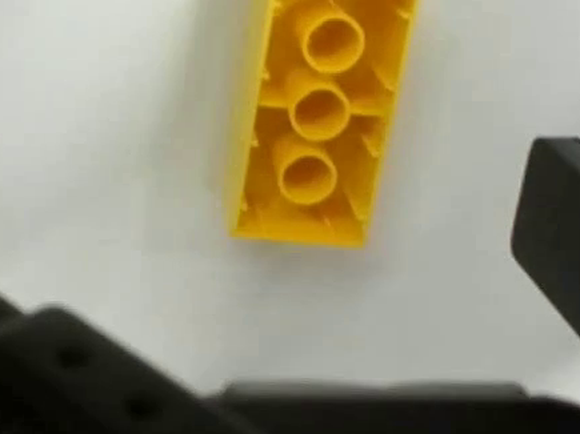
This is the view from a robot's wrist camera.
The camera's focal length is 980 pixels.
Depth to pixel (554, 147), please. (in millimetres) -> 163 mm, roughly.
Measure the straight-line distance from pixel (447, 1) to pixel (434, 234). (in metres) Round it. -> ~0.06 m
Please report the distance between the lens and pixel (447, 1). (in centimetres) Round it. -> Pixel (447, 1) sits about 24 cm away.
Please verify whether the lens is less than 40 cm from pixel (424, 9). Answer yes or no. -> yes
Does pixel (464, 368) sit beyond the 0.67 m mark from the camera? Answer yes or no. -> no
